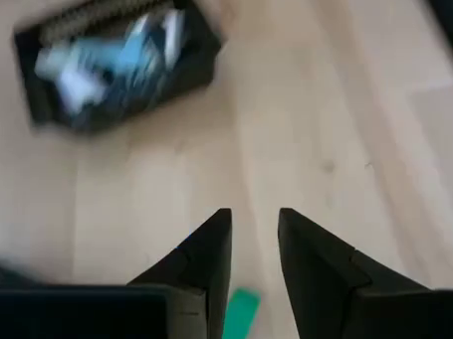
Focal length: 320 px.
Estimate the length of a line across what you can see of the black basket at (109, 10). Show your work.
Physical span ≈ 15.1 cm
Opposite edges: (26, 93), (203, 18)
Span in the image = √((203 − 26)² + (93 − 18)²) = 192 px
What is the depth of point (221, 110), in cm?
28.0
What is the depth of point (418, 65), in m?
0.273
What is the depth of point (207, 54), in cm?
24.1
